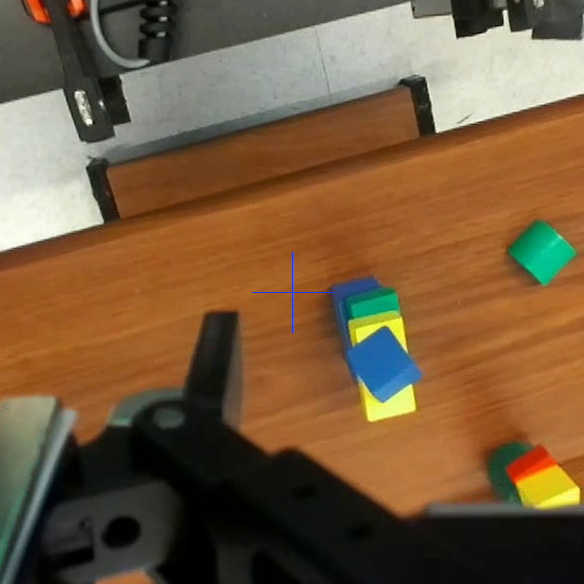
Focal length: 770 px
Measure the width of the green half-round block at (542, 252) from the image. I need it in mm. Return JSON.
{"value_mm": 37}
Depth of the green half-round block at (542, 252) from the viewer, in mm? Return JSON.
{"value_mm": 505}
